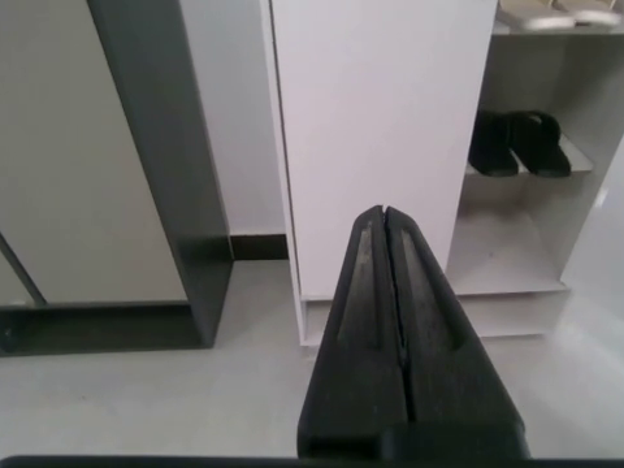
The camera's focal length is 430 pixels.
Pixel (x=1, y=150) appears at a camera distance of 54.5 centimeters.
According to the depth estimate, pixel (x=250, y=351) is 77.0 centimeters from the camera.
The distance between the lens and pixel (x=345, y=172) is 54.4 centimeters.
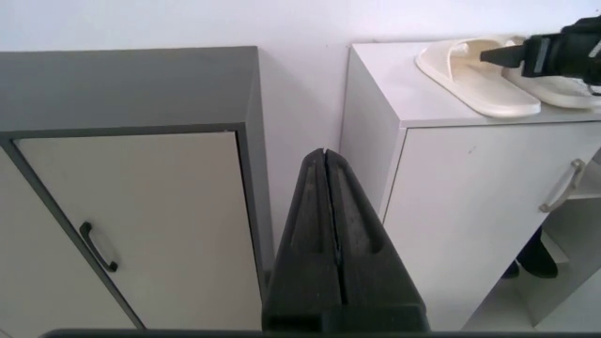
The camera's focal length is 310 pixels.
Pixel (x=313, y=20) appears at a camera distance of 51.2 centimeters.
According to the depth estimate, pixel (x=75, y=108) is 36.1 centimeters from the camera.
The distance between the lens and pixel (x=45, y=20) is 49.8 centimeters.
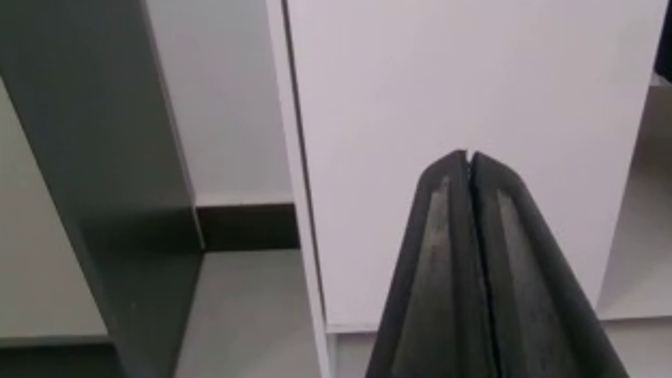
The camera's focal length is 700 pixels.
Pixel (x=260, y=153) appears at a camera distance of 79.7 centimeters.
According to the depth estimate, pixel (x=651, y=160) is 73.1 centimeters from the camera.
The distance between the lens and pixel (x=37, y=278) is 56.5 centimeters.
